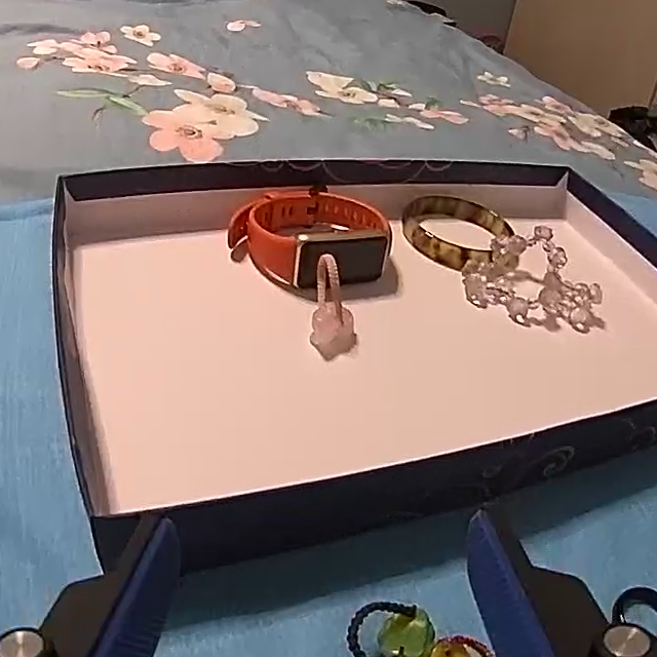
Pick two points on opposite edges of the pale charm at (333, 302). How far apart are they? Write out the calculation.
Real size ≈ 3.9 cm
Edges: (333, 257), (333, 357)
Apparent size = 357 − 257 = 100 px
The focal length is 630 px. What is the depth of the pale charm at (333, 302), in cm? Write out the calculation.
Distance from the camera = focal length × real size ÷ apparent size = 630 × 3.9 ÷ 100 = 24.6 cm
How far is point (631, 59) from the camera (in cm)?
182.4
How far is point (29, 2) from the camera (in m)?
0.823
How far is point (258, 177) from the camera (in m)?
0.297
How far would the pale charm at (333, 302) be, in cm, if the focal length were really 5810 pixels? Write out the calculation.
Distance from the camera = focal length × real size ÷ apparent size = 5810 × 3.9 ÷ 100 = 226.6 cm
